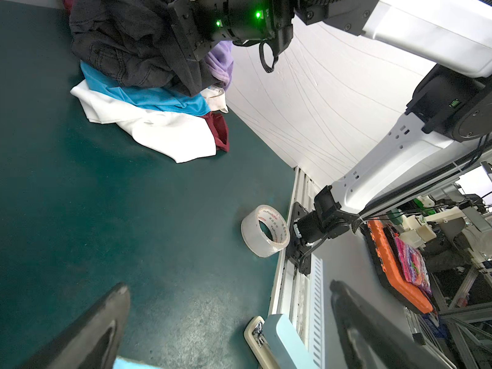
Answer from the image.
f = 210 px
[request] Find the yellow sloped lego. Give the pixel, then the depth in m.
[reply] no yellow sloped lego in view
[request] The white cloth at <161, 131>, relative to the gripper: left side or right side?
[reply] left
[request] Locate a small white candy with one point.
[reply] small white candy not found
